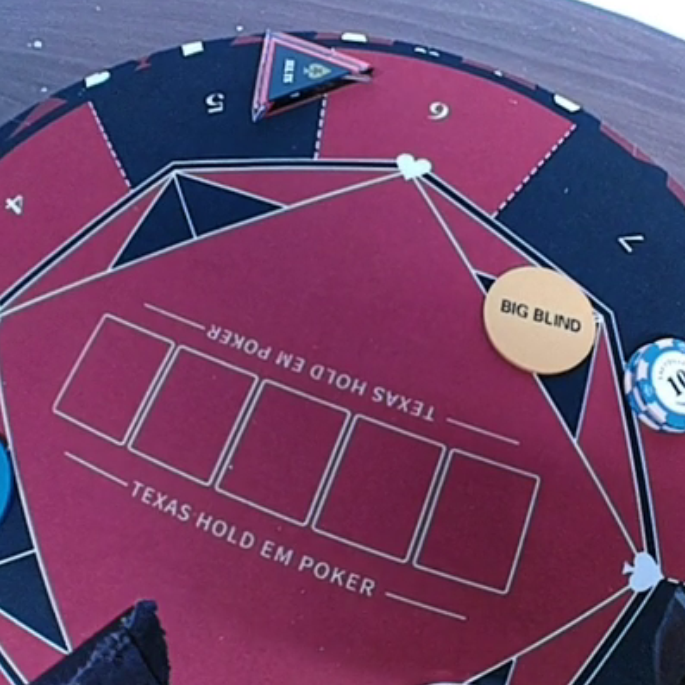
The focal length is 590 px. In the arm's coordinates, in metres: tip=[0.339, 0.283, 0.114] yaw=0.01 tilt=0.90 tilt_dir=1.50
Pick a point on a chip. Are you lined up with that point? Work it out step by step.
Chip: pixel (670, 380)
Where the gripper would land if lowered straight down: (388, 632)
Error right in the picture ≈ 0.115 m
Error up in the picture ≈ 0.091 m
Picture right, in the arm's axes = (cos(yaw), sin(yaw)) = (cos(0.01), sin(0.01)) = (1.000, 0.010)
Picture up, in the arm's axes = (-sin(yaw), cos(yaw)) = (-0.010, 1.000)
Move = error right × picture right + error up × picture up = 0.115 × (1.000, 0.010) + 0.091 × (-0.010, 1.000) = (0.114, 0.092) m
Target = tip + move = (0.339, 0.283) + (0.114, 0.092) = (0.453, 0.375) m
Length of the move = √(0.114² + 0.092²) = 0.146 m
Lined up (within 0.02 m)? 0.146 ≥ 0.02, so no
